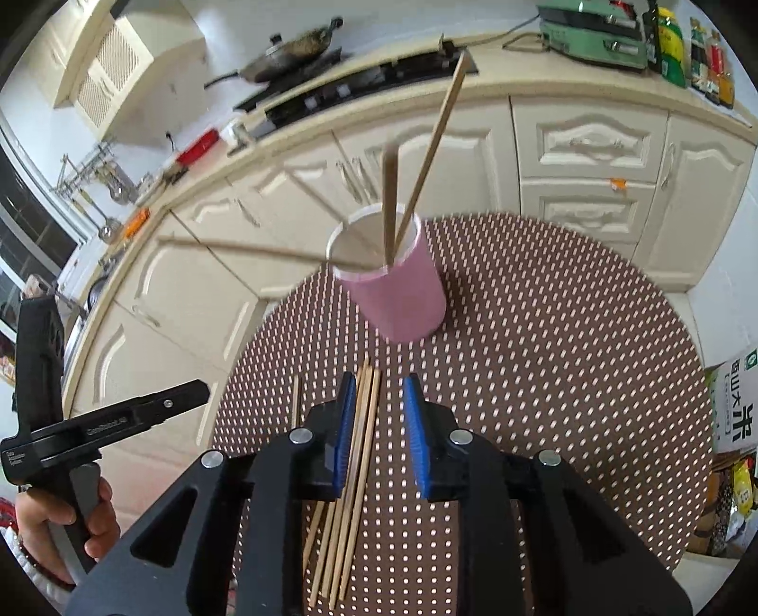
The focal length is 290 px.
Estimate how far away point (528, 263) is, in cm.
28.1
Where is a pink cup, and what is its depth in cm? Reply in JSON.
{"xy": [403, 300], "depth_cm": 23.2}
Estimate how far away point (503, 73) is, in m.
0.416
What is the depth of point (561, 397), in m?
0.203
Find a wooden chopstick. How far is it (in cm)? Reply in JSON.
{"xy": [354, 266], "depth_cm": 22.4}
